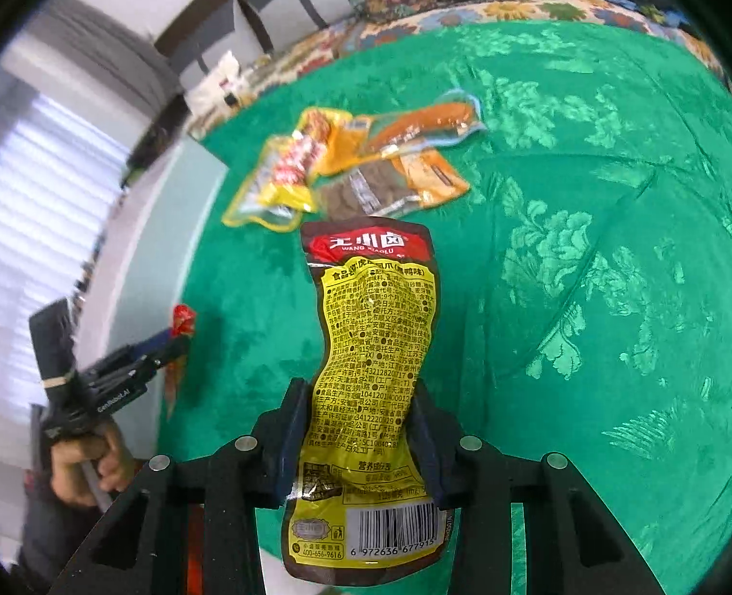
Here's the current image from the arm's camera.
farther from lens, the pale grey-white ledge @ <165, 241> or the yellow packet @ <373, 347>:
pale grey-white ledge
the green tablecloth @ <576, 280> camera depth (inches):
5.9
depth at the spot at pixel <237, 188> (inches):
15.1
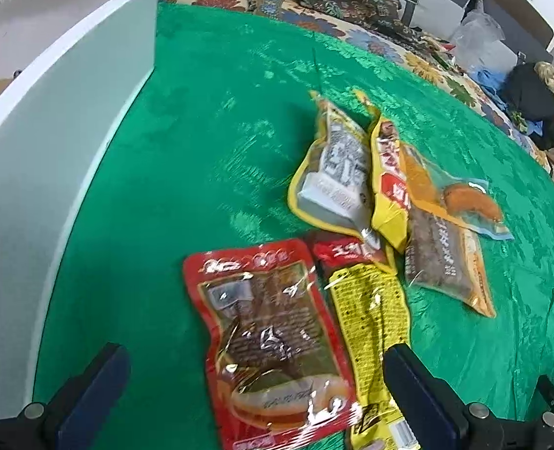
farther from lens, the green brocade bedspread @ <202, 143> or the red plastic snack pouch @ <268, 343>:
green brocade bedspread
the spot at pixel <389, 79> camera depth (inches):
15.1
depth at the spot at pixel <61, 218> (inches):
5.5
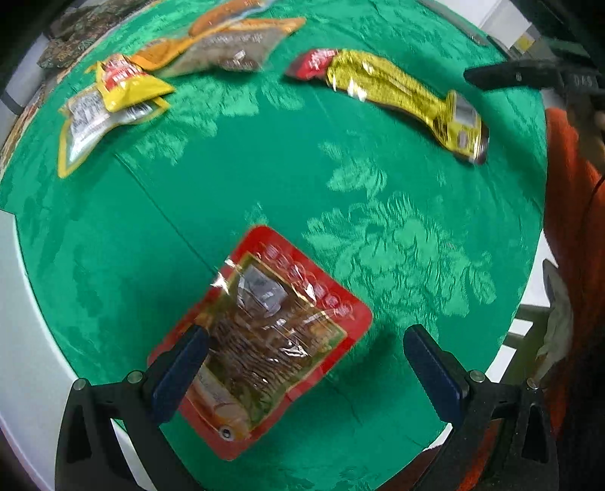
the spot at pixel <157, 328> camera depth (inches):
4.6
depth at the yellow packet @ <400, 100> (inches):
5.4
